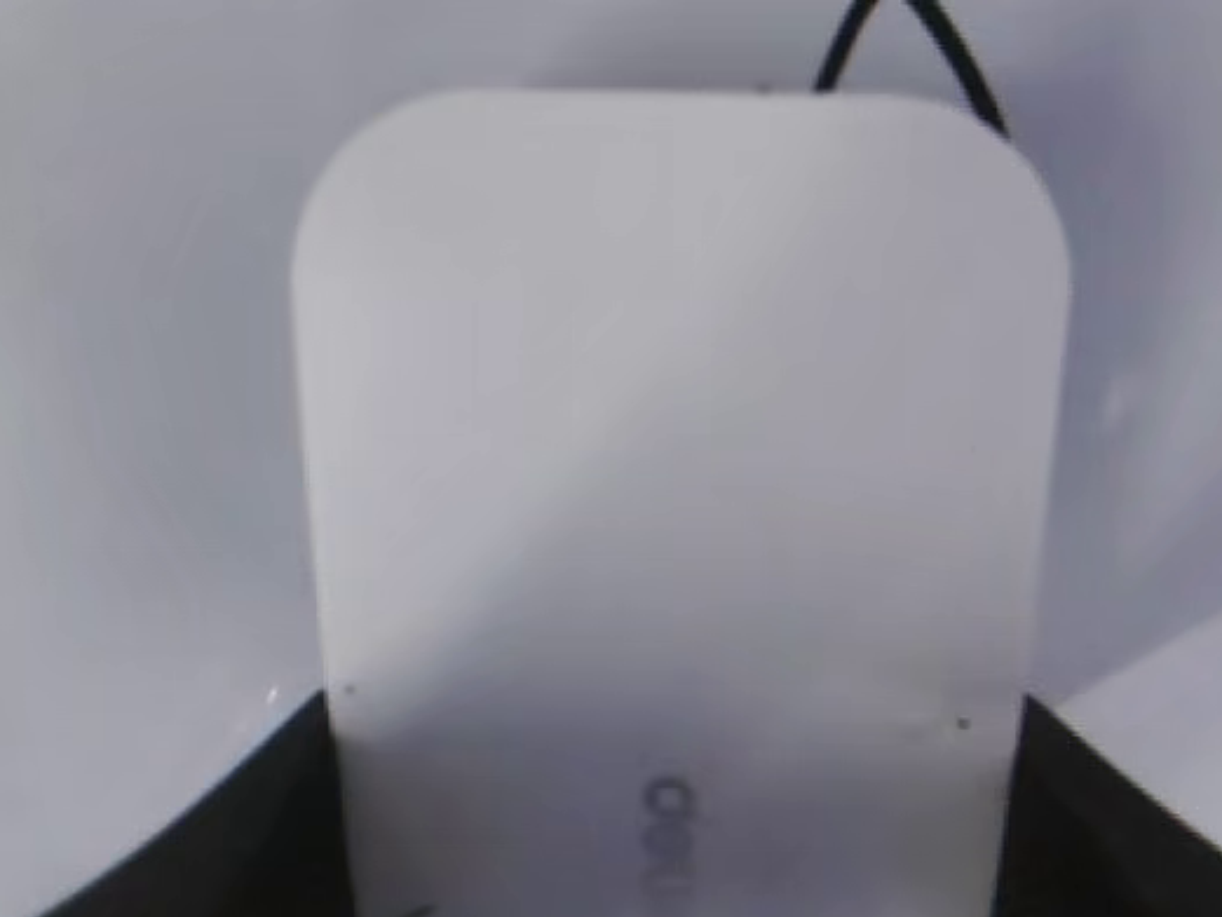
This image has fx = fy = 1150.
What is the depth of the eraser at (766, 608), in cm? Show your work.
Real size: about 6.1 cm
Endpoints: (320, 608), (1033, 608)
Size in pixels = 1033 - 320 = 713 px
Depth = focal length * real size / size in pixels = 1150 * 6.1 / 713 = 9.8 cm
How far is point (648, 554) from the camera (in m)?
0.10
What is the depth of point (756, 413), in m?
0.09
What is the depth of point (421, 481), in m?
0.10
